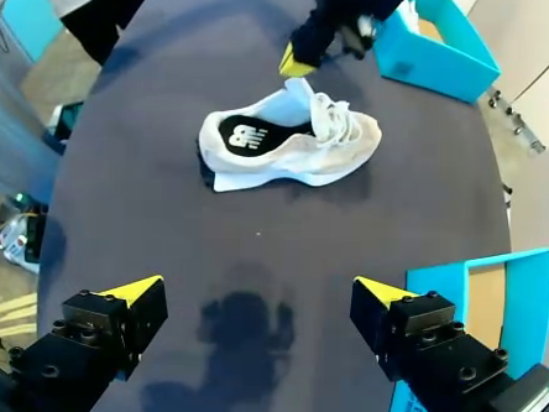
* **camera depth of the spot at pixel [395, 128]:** 46 centimeters.
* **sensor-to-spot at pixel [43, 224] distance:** 74 centimeters.
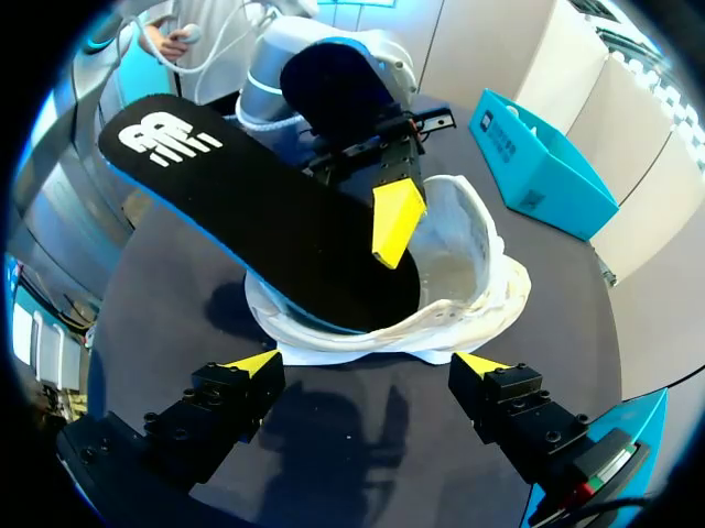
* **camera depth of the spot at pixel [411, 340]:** 15 centimeters.
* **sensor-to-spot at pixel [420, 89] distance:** 134 centimeters.
